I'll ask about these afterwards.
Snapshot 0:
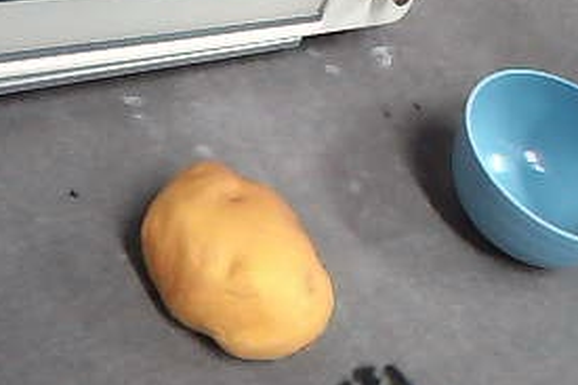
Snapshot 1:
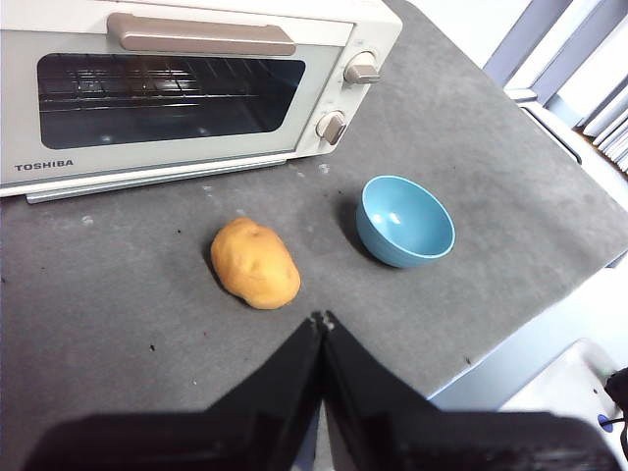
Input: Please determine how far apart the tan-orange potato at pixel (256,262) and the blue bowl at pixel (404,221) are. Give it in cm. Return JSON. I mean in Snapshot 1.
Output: {"value_cm": 23.8}
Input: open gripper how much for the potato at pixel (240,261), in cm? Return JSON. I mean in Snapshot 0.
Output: {"value_cm": 6.8}
